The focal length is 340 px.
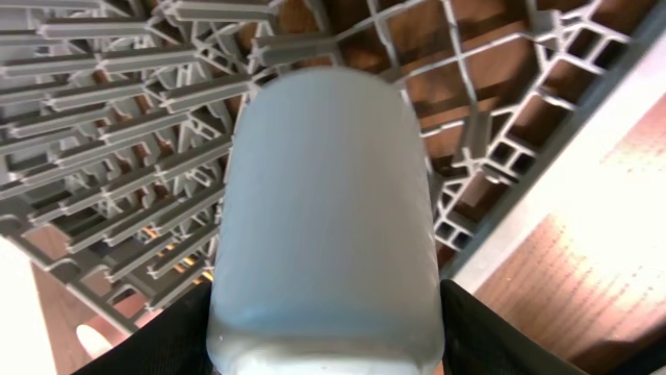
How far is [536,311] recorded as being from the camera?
25.6cm

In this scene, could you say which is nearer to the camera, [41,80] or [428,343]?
[428,343]

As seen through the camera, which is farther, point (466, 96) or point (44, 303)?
point (44, 303)

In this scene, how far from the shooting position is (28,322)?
0.719 metres

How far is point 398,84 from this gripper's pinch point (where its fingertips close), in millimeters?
154

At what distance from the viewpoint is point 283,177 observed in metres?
0.086

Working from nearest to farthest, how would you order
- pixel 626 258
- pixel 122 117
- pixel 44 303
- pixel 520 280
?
pixel 626 258 → pixel 520 280 → pixel 122 117 → pixel 44 303

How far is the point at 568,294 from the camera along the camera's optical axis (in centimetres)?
24.0

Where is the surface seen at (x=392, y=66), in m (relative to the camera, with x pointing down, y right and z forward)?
(-0.074, 0.039, 0.210)

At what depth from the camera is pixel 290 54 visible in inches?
7.20

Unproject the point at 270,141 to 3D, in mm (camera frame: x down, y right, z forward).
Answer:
(-12, -16, 91)

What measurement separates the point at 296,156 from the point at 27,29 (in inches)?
15.00

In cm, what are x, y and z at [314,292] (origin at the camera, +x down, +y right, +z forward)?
(2.3, -0.3, 7.4)

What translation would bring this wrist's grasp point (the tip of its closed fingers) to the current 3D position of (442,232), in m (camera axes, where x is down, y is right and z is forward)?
(-0.001, 0.081, 0.147)

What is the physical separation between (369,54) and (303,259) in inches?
6.93

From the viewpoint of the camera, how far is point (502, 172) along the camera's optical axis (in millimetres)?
205

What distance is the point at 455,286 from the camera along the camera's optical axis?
3.33 inches

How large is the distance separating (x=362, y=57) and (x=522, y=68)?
0.309ft

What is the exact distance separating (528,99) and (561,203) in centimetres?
7.5

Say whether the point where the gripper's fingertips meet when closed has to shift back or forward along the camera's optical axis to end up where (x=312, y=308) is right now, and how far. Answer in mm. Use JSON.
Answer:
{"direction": "back", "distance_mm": 22}

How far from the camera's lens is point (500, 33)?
0.188m

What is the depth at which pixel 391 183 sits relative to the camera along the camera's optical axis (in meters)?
0.088

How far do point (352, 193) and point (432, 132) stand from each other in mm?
140

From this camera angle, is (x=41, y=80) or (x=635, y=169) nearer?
(x=635, y=169)

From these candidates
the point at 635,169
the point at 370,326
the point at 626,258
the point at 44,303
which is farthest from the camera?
the point at 44,303

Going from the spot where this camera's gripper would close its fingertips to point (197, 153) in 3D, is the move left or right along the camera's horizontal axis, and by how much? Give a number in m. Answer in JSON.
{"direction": "left", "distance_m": 0.099}

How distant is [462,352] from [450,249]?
0.181m
